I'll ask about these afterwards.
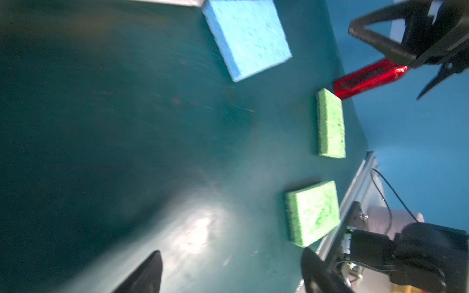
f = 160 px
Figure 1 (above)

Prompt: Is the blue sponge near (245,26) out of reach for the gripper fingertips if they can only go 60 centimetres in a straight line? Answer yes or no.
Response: No.

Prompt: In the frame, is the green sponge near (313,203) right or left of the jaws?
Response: right

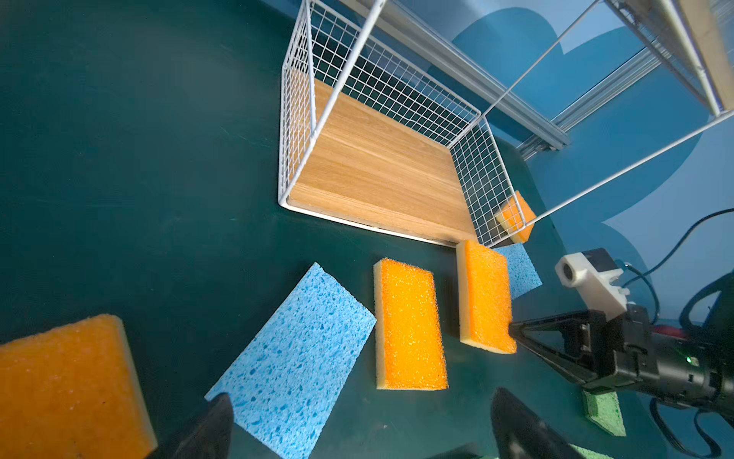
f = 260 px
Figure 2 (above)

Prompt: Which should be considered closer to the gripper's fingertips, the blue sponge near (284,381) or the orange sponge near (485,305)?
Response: blue sponge

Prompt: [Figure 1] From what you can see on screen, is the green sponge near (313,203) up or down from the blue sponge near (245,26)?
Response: down

